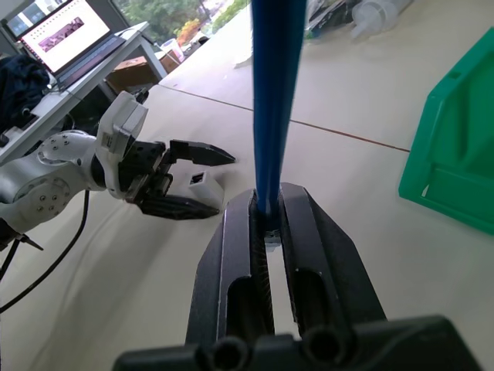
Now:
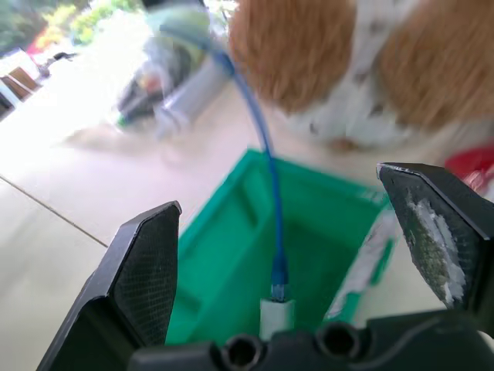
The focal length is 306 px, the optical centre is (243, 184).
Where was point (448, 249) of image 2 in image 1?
out of view
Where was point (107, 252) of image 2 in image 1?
on the gripper
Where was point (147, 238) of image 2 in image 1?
on the gripper
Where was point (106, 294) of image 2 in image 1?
on the gripper
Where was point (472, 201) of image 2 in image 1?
on the gripper
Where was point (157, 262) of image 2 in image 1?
on the gripper
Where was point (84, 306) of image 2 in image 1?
on the gripper
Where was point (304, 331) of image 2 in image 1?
on the gripper
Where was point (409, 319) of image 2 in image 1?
on the gripper
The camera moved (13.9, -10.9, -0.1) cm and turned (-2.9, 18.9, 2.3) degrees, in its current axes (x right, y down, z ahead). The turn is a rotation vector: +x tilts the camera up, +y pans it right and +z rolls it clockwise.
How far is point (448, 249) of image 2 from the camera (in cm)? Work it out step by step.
In image 1: out of view, so can't triangulate
Depth ≈ 6.7 cm
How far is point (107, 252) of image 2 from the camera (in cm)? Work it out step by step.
In image 1: it moves with the camera, so can't triangulate
Depth ≈ 6.9 cm
